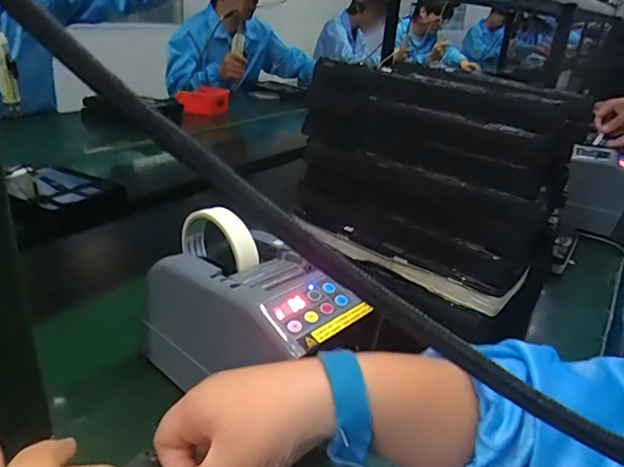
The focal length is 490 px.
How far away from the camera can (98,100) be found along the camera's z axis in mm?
1410

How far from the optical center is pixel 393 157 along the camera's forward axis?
507mm

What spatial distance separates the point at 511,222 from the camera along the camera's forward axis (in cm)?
44.4

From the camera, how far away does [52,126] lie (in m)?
1.411

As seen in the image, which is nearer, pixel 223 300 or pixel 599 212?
pixel 223 300

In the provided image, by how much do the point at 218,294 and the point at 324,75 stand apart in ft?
0.864

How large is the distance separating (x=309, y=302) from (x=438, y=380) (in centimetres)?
11.8

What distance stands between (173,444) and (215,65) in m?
1.746

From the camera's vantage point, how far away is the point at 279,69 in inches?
86.05

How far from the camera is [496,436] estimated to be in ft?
0.828

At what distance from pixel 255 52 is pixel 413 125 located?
184.1 cm

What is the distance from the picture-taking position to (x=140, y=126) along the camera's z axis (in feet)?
4.657

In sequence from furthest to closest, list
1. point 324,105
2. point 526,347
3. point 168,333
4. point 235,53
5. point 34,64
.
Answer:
point 235,53 → point 34,64 → point 324,105 → point 168,333 → point 526,347

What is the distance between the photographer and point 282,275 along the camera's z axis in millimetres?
399

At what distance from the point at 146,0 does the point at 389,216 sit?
4.099ft

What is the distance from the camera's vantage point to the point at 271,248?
44.0 cm

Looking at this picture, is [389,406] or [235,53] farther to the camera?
[235,53]

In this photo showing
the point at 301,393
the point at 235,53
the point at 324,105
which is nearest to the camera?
the point at 301,393

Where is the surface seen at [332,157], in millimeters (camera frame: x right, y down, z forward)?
(22, -80, 518)

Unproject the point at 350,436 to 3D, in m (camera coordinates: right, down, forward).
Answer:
(0.019, 0.103, 0.249)

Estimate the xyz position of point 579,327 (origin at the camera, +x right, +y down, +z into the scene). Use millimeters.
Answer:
(326, 115, 599)

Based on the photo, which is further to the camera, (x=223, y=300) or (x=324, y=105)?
(x=324, y=105)

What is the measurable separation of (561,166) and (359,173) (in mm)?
268
